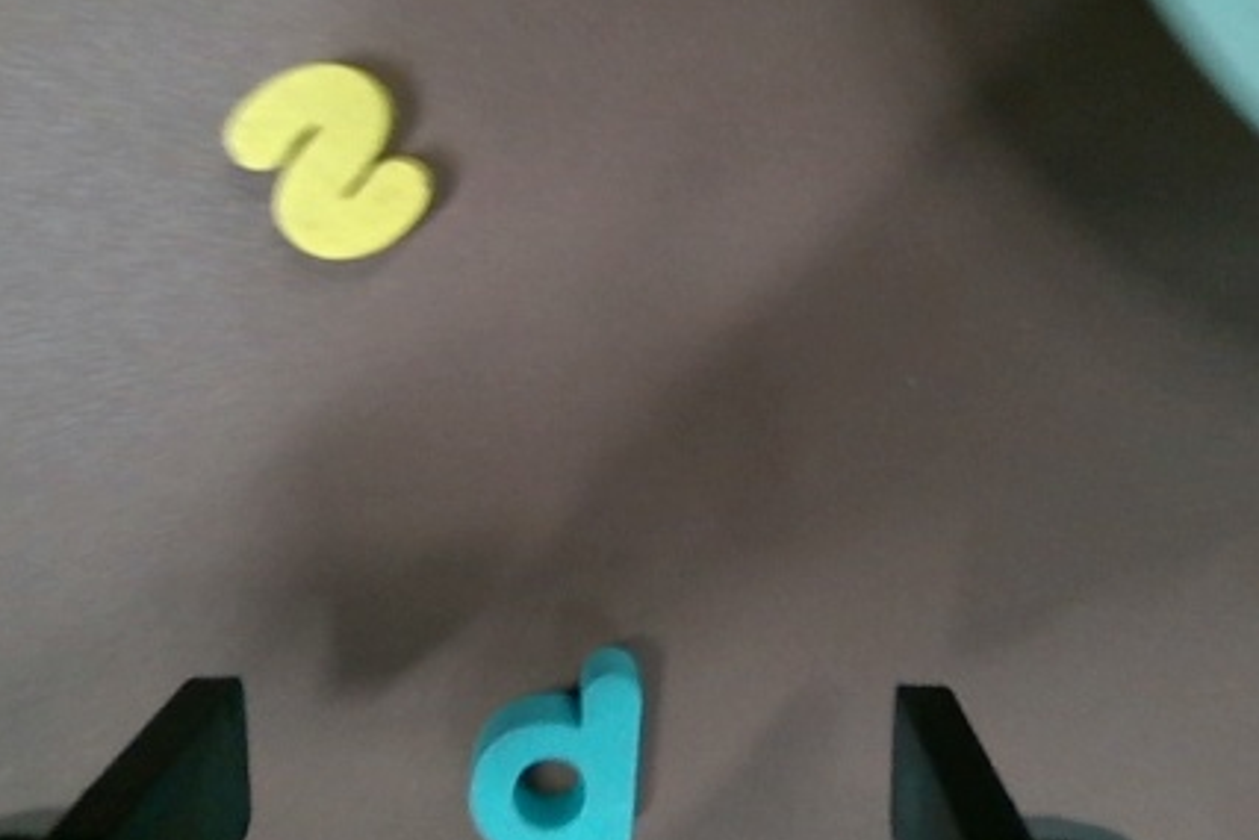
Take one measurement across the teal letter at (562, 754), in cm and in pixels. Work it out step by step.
Real size ≈ 2.3 cm
Endpoints: (475, 748), (637, 760)
Size in the image = √((637 − 475)² + (760 − 748)²) = 162 px
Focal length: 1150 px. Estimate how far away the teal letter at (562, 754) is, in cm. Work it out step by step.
Depth = focal length × real size / size in the image = 1150 × 2.3 / 162 = 16.3 cm
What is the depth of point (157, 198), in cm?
15.1
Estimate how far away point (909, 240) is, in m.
0.159
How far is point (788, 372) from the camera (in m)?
0.162
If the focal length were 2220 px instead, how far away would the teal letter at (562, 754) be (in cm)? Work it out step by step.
Depth = focal length × real size / size in the image = 2220 × 2.3 / 162 = 31.5 cm
